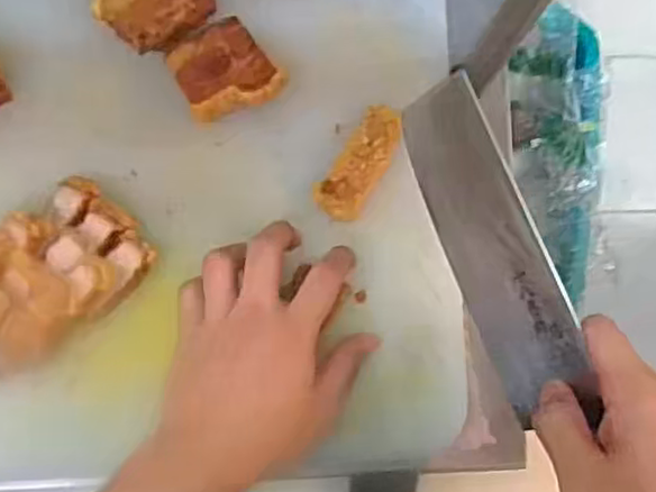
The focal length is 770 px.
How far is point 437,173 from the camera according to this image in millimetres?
446

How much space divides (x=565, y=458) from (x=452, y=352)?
140mm

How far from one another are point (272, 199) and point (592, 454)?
262mm

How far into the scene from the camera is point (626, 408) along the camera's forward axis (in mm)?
366

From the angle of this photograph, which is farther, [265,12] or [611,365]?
[265,12]

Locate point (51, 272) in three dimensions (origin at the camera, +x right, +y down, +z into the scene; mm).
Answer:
(-166, 16, 465)

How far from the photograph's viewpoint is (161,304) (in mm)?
527

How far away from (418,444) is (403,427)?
0.01 m

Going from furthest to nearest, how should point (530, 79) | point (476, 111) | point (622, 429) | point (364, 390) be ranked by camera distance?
point (530, 79) > point (364, 390) > point (476, 111) > point (622, 429)

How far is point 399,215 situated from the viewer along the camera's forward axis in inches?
20.04

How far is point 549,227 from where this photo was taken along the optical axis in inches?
34.01

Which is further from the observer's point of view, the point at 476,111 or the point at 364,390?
the point at 364,390

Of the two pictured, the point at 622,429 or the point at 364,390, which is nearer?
the point at 622,429

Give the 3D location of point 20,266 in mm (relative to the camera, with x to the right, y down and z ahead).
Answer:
(-182, 13, 462)

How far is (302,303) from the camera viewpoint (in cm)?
45.0

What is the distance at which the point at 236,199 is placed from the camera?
1.718ft

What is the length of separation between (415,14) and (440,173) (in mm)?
143

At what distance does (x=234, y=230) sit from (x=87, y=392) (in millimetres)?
154

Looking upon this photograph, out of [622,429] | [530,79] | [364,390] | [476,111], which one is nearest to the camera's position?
[622,429]

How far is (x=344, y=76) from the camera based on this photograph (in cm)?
52.4

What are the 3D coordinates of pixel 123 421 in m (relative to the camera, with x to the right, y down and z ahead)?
(-0.146, 0.126, 0.550)

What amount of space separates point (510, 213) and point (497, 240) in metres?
0.02

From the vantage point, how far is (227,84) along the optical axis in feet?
1.64
